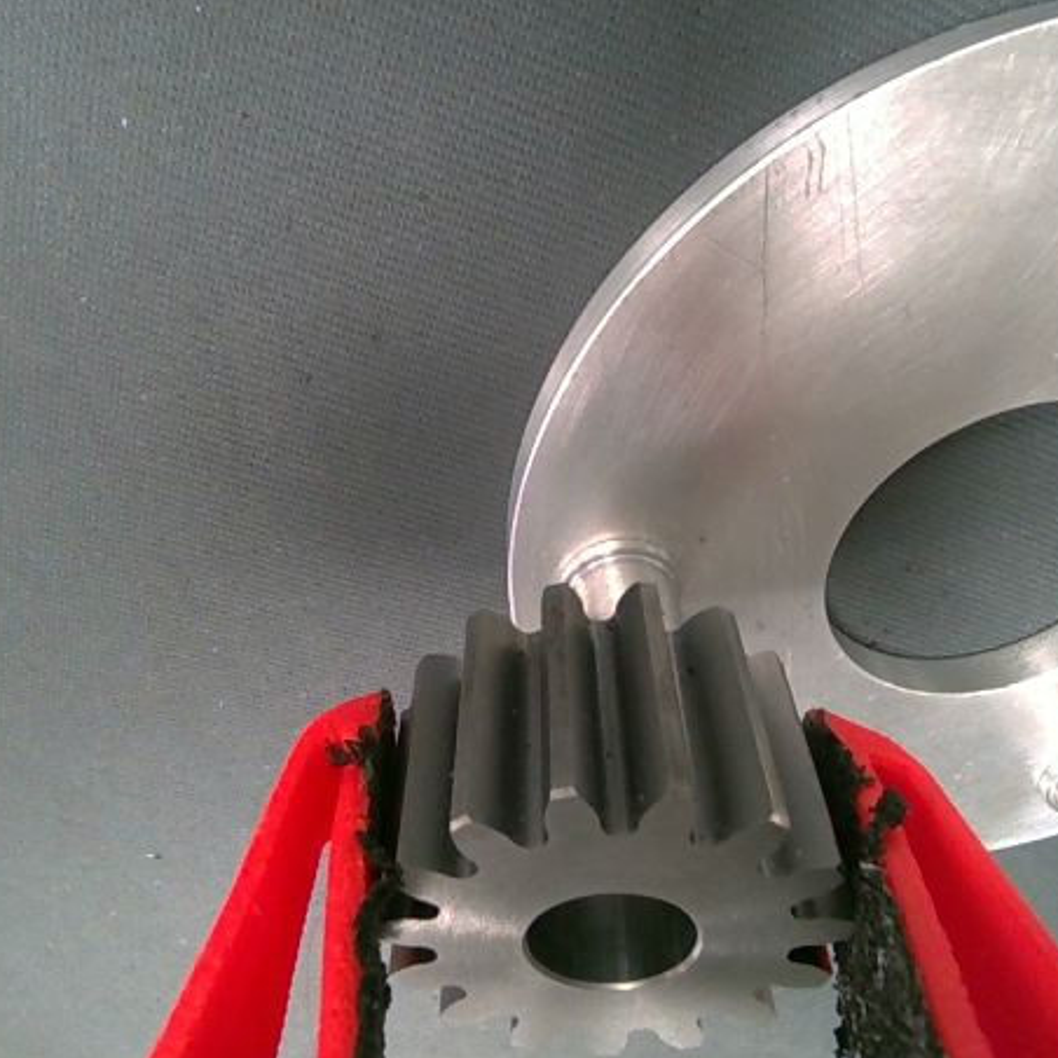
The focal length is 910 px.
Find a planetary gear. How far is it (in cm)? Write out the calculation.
Position in the image: (605, 843)
Endpoints: (404, 794), (831, 828)
Size in the image = sqrt((831 - 404)**2 + (828 - 794)**2) = 428 px
True size ~ 3.7 cm
Depth = focal length * true size / size in the image = 910 * 3.7 / 428 = 7.9 cm
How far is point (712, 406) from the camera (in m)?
0.103
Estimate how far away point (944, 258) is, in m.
0.094
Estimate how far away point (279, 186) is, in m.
0.094
